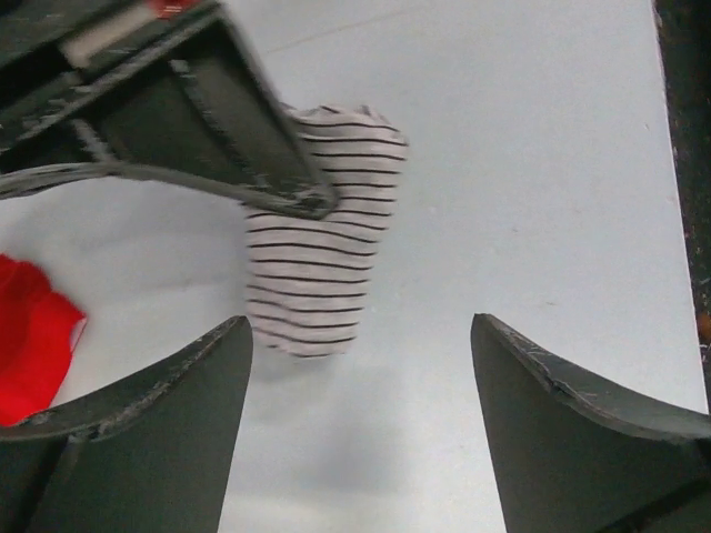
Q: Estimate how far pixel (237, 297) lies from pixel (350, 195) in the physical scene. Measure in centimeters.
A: 10 cm or so.
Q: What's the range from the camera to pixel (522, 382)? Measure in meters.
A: 0.10 m.
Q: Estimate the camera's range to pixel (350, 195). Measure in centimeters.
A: That's 20 cm.
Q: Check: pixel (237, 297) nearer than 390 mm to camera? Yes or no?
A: Yes
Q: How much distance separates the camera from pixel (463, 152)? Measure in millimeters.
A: Looks like 213 mm.
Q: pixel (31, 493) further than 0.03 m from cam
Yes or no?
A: Yes
